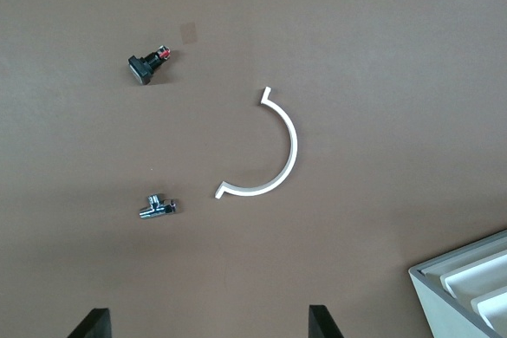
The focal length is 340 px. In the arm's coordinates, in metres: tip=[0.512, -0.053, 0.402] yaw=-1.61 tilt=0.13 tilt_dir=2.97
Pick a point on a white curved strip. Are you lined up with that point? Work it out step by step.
White curved strip: pixel (224, 187)
Going straight down, the gripper lands at: (230, 172)
Gap right in the picture ≈ -0.009 m
Gap up in the picture ≈ -0.022 m
Picture right, in the arm's axes = (cos(yaw), sin(yaw)) = (cos(-1.61), sin(-1.61)) = (-0.039, -0.999)
Picture up, in the arm's axes = (-sin(yaw), cos(yaw)) = (0.999, -0.039)
Move = gap right × picture right + gap up × picture up = -0.009 × (-0.039, -0.999) + (-0.022) × (0.999, -0.039) = (-0.022, 0.010) m
Goal = tip + move = (0.512, -0.053) + (-0.022, 0.010) = (0.490, -0.043) m
Distance to move = √((-0.022)² + 0.010²) = 0.024 m
Lined up (within 0.02 m)? 0.024 ≥ 0.02, so no
